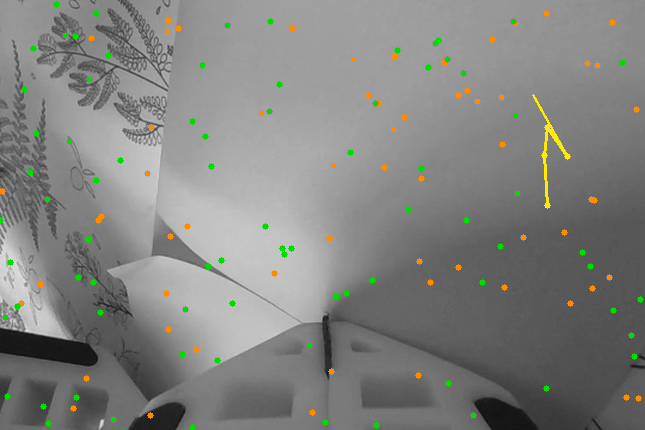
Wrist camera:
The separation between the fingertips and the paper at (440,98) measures 5.4cm.
